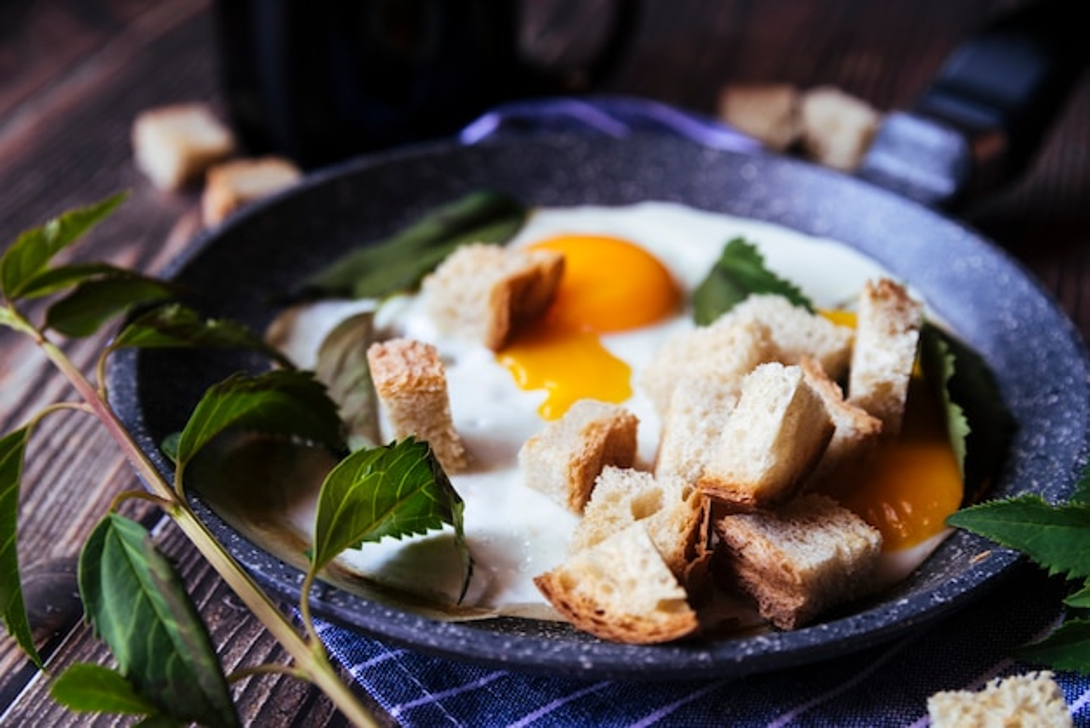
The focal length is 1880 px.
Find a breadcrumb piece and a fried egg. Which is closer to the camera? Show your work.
Breadcrumb piece: pixel (417, 397), depth ≈ 38.1 cm
Fried egg: pixel (606, 364), depth ≈ 42.3 cm
Comparison: 38.1 < 42.3
Closer to the camera: breadcrumb piece
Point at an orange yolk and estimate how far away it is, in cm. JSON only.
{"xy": [908, 478], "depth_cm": 38.7}
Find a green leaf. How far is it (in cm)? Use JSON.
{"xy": [418, 248], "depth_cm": 46.1}
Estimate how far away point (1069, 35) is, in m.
0.51
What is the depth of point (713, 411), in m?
0.38
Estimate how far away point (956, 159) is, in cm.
49.5
